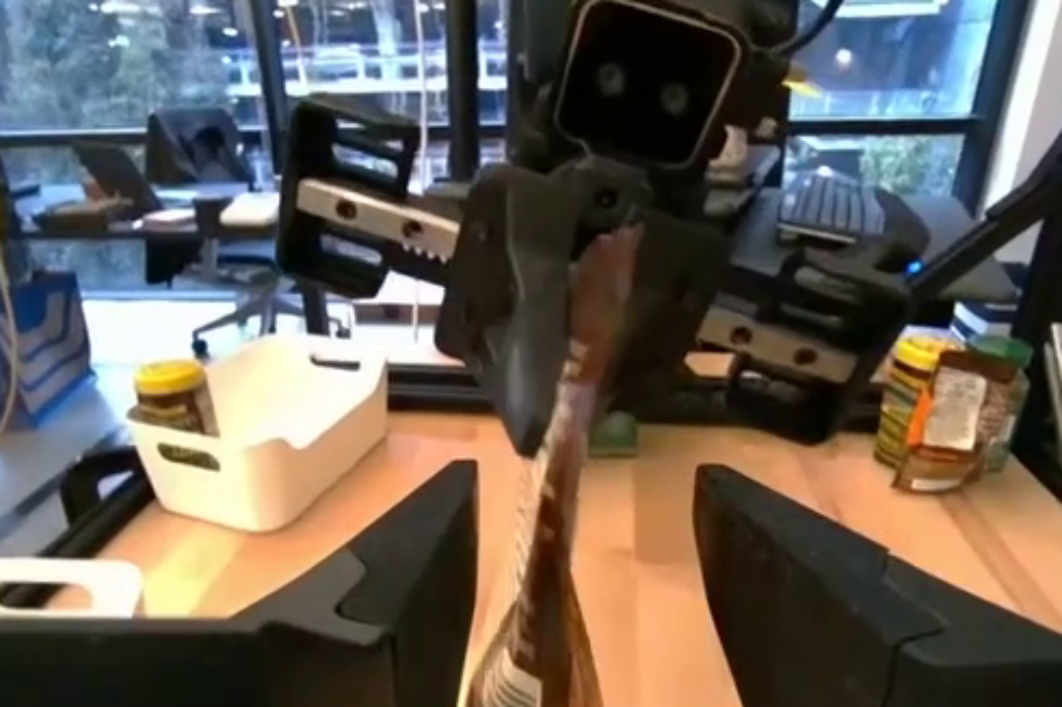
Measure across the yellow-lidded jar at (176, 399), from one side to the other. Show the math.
Physical size ≈ 5.0 cm
Edges: (173, 426), (181, 360)
Size in the image = √((181 − 173)² + (426 − 360)²) = 66 px
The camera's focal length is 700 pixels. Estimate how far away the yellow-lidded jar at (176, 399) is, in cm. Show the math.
Distance = focal length × physical size ÷ size in the image = 700 × 5.0 ÷ 66 = 53.0 cm
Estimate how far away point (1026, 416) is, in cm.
58.9
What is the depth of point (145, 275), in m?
2.917
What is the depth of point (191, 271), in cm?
292.5
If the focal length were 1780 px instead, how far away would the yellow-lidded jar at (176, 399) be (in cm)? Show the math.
Distance = focal length × physical size ÷ size in the image = 1780 × 5.0 ÷ 66 = 134.8 cm
